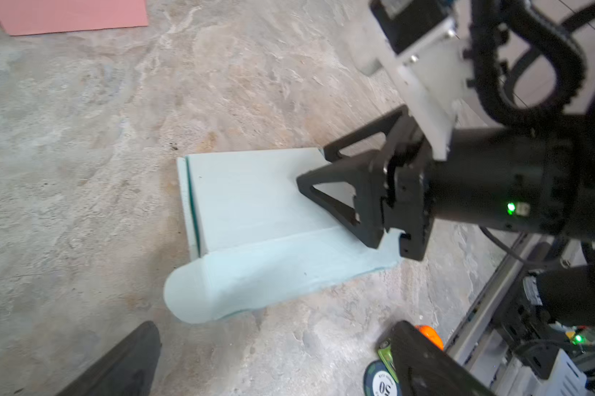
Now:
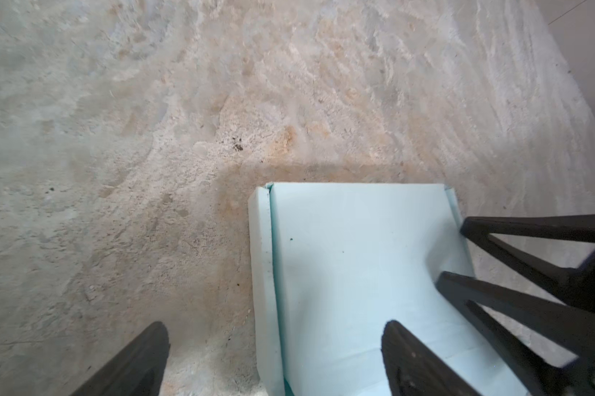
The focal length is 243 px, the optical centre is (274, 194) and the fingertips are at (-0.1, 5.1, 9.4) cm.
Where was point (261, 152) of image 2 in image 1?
[192, 150]
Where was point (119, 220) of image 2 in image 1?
[91, 198]
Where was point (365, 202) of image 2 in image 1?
[256, 161]
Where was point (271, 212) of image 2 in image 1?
[187, 168]
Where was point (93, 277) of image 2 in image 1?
[74, 234]
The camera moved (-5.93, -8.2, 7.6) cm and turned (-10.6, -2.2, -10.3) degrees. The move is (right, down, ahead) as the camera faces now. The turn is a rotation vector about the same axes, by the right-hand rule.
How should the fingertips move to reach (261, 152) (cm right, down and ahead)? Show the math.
Same point in image 1: (192, 150)
Lens distortion: small
Without the rotation = (192, 150) rotated by (10.6, 2.2, 10.3) degrees = (212, 88)
Shift in y = 88 - 152 = -64 px
Pixels from centre = 88 - 194 = -106 px
Depth = (focal length × move down - pixels from centre × move ahead) / shift = (243 × (-8.2) - (-106) × 7.6) / (-64) = (-1992.6 - (-805.6)) / (-64) = -1187 / (-64) = 18.5 cm
Right of the camera ≈ -1.0 cm
Down from the camera ≈ -2.9 cm
From the fingertips = (right, down, depth) - fingertips = (-1.0, -2.9, 18.5) - (-0.1, 5.1, 9.4) = (-0.9, -8.0, 9.1) cm
If I closed now, would that point be between the fingertips? no
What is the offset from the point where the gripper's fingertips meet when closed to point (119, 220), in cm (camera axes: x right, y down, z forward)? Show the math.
Same point in image 1: (91, 198)
Lens distortion: small
Without the rotation = (91, 198) rotated by (10.6, 2.2, 10.3) degrees = (107, 121)
Shift in y = 121 - 220 = -99 px
Pixels from centre = 121 - 194 = -73 px
Depth = (focal length × move down - pixels from centre × move ahead) / shift = (243 × (-8.2) - (-73) × 7.6) / (-99) = (-1992.6 - (-554.8)) / (-99) = -1437.8 / (-99) = 14.5 cm
Right of the camera = (x - centre x) × depth / focal length = (119 - 274) × 14.5 / 243 = -9.2 cm
Down from the camera = (y - centre y) × depth / focal length = (220 - 194) × 14.5 / 243 = 1.6 cm
From the fingertips = (right, down, depth) - fingertips = (-9.2, 1.6, 14.5) - (-0.1, 5.1, 9.4) = (-9.1, -3.5, 5.1) cm
If I closed now, would that point be between the fingertips? no
